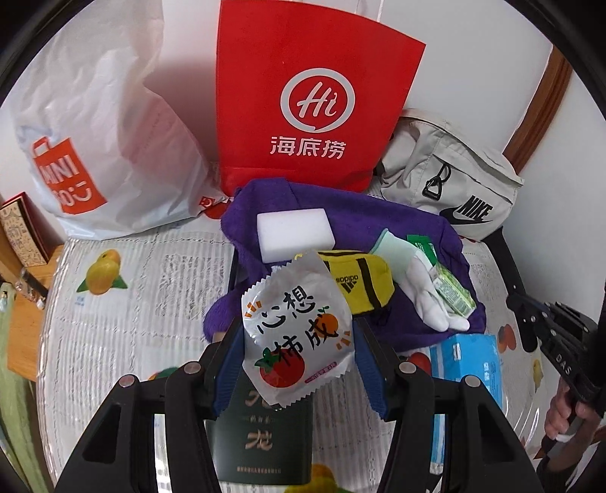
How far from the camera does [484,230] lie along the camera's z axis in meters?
0.367

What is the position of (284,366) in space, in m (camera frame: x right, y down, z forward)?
(-0.007, 0.050, 0.105)

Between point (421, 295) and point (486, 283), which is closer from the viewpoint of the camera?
point (421, 295)

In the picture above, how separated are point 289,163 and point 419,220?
0.741 feet

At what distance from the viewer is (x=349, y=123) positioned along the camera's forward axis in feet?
0.795

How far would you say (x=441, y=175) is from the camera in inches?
11.58

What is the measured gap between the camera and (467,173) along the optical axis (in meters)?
0.279

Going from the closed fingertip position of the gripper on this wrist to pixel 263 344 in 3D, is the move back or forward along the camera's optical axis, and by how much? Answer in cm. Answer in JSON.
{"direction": "back", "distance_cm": 2.4}

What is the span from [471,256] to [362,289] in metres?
0.302

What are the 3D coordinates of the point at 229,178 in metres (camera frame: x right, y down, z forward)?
(-0.096, -0.118, 0.298)

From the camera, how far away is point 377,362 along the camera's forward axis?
0.263 ft

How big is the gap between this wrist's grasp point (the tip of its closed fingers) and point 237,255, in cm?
12.9

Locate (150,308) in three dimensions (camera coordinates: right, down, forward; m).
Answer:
(-0.164, 0.049, 0.217)

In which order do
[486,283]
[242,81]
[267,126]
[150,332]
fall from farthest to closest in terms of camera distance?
[486,283] → [267,126] → [150,332] → [242,81]

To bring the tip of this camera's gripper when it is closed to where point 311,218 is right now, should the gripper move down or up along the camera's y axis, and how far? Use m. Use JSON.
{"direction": "up", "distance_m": 0.086}

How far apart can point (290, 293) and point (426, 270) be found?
0.225 m

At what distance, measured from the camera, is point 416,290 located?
0.266m

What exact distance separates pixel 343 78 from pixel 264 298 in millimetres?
240

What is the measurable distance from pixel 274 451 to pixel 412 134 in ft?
1.333

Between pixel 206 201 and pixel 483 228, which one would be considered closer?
pixel 206 201

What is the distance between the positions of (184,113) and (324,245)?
10.62 inches

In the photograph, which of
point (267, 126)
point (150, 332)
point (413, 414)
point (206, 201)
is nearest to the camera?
point (413, 414)

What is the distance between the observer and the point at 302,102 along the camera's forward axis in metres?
0.214

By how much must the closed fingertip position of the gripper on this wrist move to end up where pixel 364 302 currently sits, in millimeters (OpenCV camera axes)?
(68, 6, 103)

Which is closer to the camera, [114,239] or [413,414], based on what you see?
[413,414]

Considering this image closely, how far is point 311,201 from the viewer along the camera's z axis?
31.5 cm

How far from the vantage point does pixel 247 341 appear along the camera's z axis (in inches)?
4.24
